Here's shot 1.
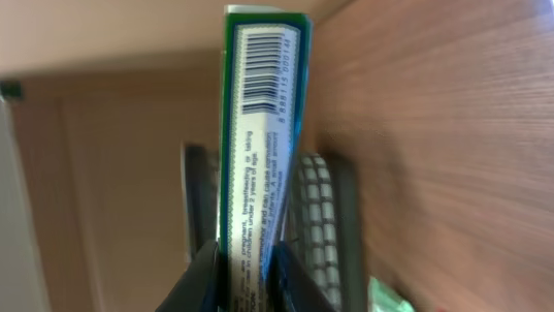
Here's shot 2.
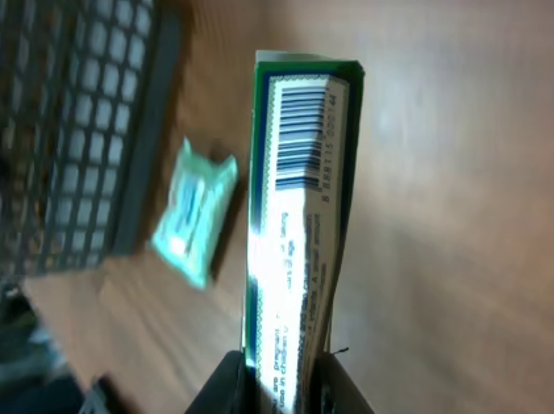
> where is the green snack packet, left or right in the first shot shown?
Right.
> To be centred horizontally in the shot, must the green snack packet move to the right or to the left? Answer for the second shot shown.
Right.
